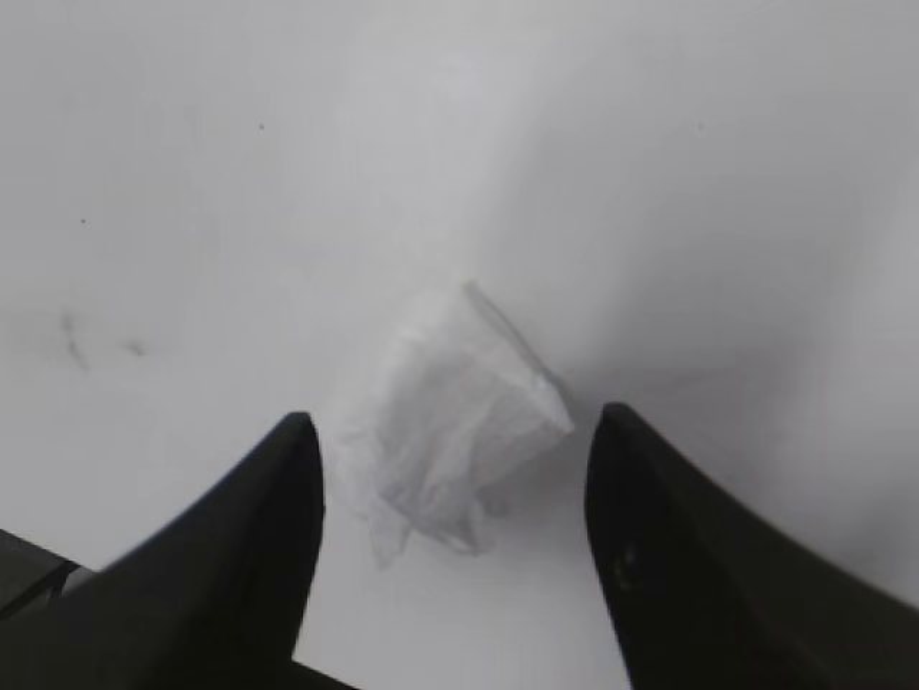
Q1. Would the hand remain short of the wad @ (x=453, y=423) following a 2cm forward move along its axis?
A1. yes

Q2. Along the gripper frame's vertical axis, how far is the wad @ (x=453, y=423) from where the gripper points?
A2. down 2.7cm

